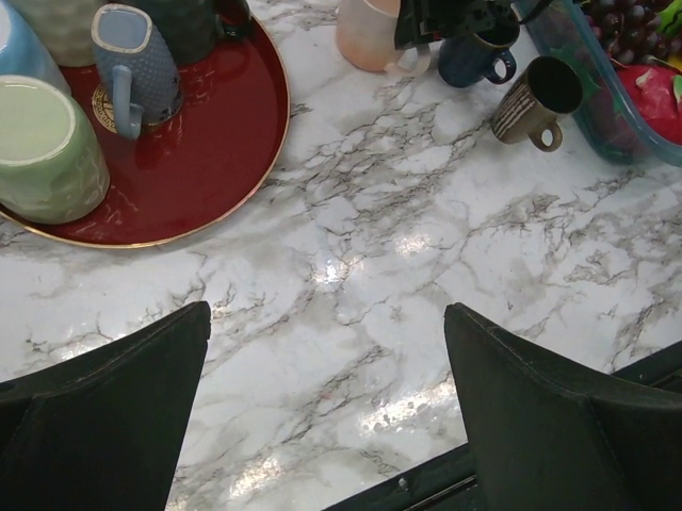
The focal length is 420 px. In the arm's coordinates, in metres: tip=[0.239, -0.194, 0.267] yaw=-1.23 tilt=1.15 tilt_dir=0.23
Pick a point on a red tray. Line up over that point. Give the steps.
Red tray: at (195, 167)
Spot straight below the gripper: (275, 348)
Offset right in the image ≈ -0.084 m
Offset up in the image ≈ 0.170 m
Image right, in the arm's axes = (cos(yaw), sin(yaw)) = (cos(-1.23), sin(-1.23)) = (0.334, -0.942)
Image up, in the arm's axes = (-sin(yaw), cos(yaw)) = (0.942, 0.334)
Move = offset right · image right + offset up · image up = -0.084 · (0.334, -0.942) + 0.170 · (0.942, 0.334) = (0.132, 0.136) m
Goal = tip + move = (0.239, -0.194) + (0.132, 0.136) = (0.371, -0.058) m
Length of the move = √(0.132² + 0.136²) = 0.190 m
Already lined up (within 0.02 m)? 0.190 ≥ 0.02, so no
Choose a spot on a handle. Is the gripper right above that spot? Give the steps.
Handle: at (129, 112)
Spot straight below the gripper: (275, 348)
Offset right in the image ≈ -0.134 m
Offset up in the image ≈ 0.189 m
Image right, in the arm's axes = (cos(yaw), sin(yaw)) = (cos(-1.23), sin(-1.23)) = (0.334, -0.942)
Image up, in the arm's axes = (-sin(yaw), cos(yaw)) = (0.942, 0.334)
Move = offset right · image right + offset up · image up = -0.134 · (0.334, -0.942) + 0.189 · (0.942, 0.334) = (0.133, 0.189) m
Goal = tip + move = (0.239, -0.194) + (0.133, 0.189) = (0.372, -0.005) m
Length of the move = √(0.133² + 0.189²) = 0.231 m
Lined up (within 0.02 m)? 0.231 ≥ 0.02, so no
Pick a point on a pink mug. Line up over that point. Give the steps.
Pink mug: at (366, 21)
Spot straight below the gripper: (275, 348)
Offset right in the image ≈ 0.069 m
Offset up in the image ≈ 0.309 m
Image right, in the arm's axes = (cos(yaw), sin(yaw)) = (cos(-1.23), sin(-1.23)) = (0.334, -0.942)
Image up, in the arm's axes = (-sin(yaw), cos(yaw)) = (0.942, 0.334)
Move = offset right · image right + offset up · image up = 0.069 · (0.334, -0.942) + 0.309 · (0.942, 0.334) = (0.314, 0.038) m
Goal = tip + move = (0.239, -0.194) + (0.314, 0.038) = (0.553, -0.156) m
Length of the move = √(0.314² + 0.038²) = 0.316 m
Already lined up (within 0.02 m)? 0.316 ≥ 0.02, so no
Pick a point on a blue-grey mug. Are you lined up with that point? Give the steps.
Blue-grey mug: at (133, 59)
Spot straight below the gripper: (275, 348)
Offset right in the image ≈ -0.127 m
Offset up in the image ≈ 0.217 m
Image right, in the arm's axes = (cos(yaw), sin(yaw)) = (cos(-1.23), sin(-1.23)) = (0.334, -0.942)
Image up, in the arm's axes = (-sin(yaw), cos(yaw)) = (0.942, 0.334)
Move = offset right · image right + offset up · image up = -0.127 · (0.334, -0.942) + 0.217 · (0.942, 0.334) = (0.162, 0.192) m
Goal = tip + move = (0.239, -0.194) + (0.162, 0.192) = (0.401, -0.002) m
Length of the move = √(0.162² + 0.192²) = 0.251 m
Lined up (within 0.02 m)? 0.251 ≥ 0.02, so no
